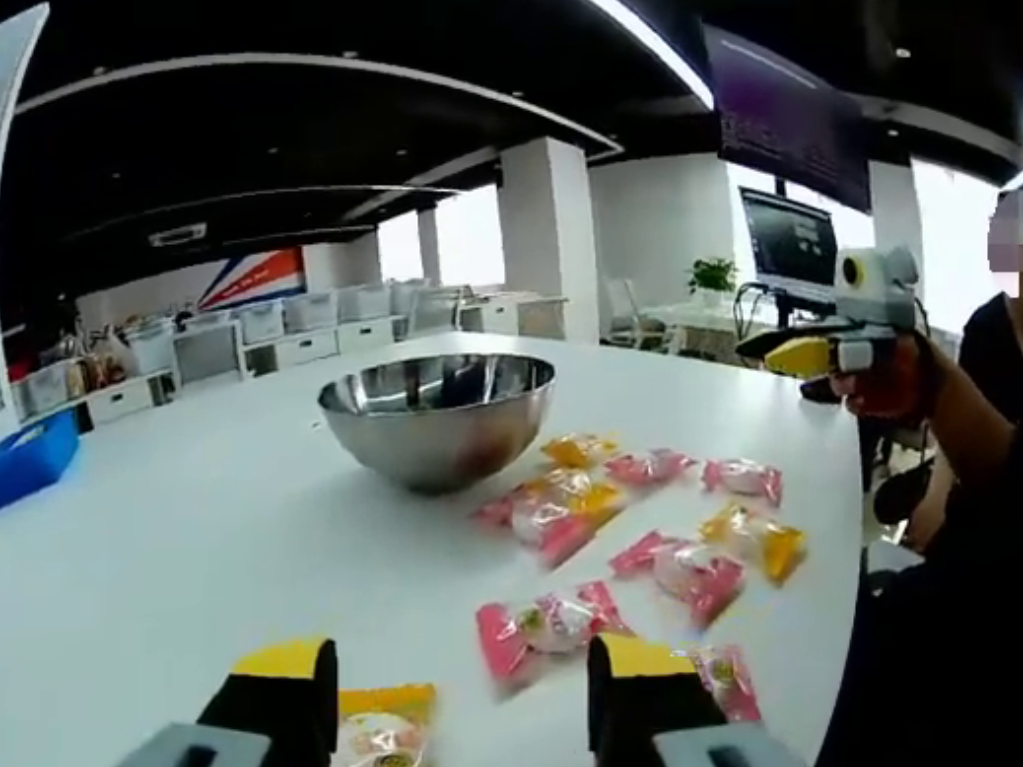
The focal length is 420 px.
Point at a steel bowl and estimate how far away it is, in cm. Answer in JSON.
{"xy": [436, 413], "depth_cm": 25.7}
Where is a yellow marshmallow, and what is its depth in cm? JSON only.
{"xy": [379, 762], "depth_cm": 11.6}
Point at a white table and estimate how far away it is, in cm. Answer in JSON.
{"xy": [117, 574], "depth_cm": 23.9}
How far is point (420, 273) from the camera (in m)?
5.925
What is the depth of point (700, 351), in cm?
215.9
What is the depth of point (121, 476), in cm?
43.6
